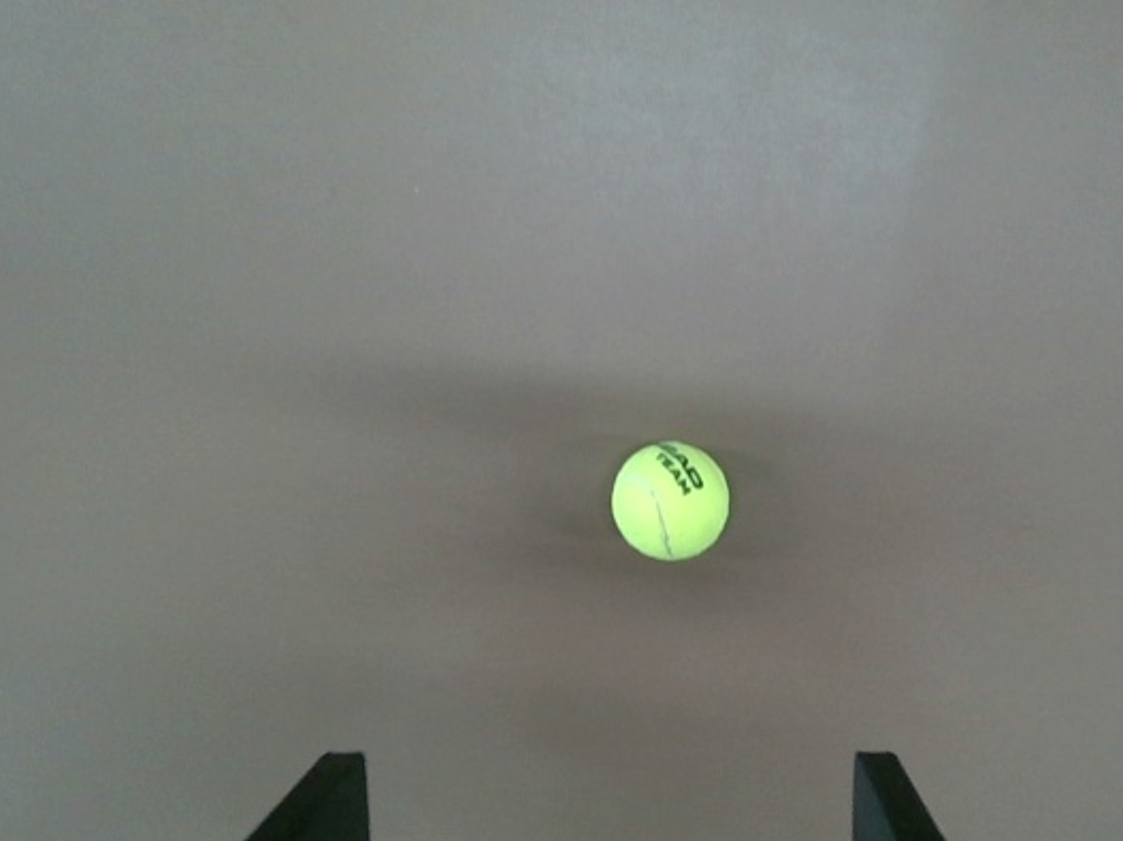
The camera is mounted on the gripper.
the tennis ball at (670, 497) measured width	6 centimetres
